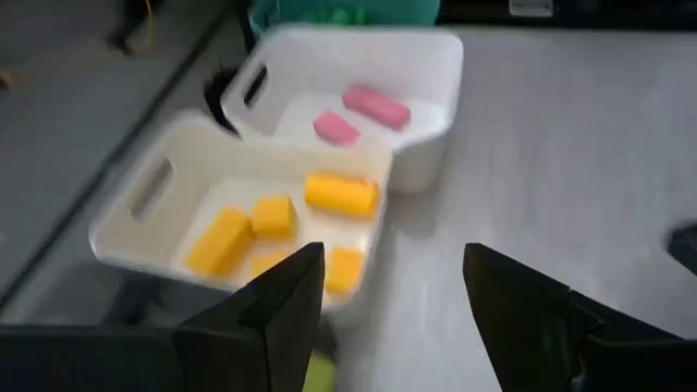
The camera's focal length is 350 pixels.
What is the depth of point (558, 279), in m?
0.267
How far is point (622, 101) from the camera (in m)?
0.355
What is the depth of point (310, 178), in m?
0.311
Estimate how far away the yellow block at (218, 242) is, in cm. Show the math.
True size ≈ 3.6 cm
Edge pixels: (206, 232), (241, 260)
Size in the image = √((241 - 206)² + (260 - 232)²) = 45 px
Distance = focal length · true size / size in the image = 350 · 3.6 / 45 = 28.0 cm
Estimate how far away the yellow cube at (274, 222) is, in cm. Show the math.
True size ≈ 3.5 cm
Edge pixels: (274, 197), (274, 239)
Size in the image = 239 - 197 = 42 px
Distance = focal length · true size / size in the image = 350 · 3.5 / 42 = 29.2 cm
